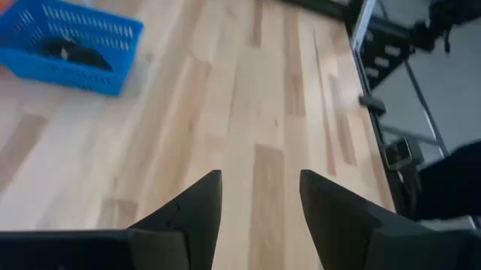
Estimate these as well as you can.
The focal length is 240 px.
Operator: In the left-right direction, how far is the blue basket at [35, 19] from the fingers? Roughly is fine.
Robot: 30 centimetres to the left.
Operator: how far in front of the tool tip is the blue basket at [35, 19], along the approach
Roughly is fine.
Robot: 27 centimetres.
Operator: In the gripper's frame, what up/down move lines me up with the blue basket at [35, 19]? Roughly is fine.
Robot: 9 centimetres up.
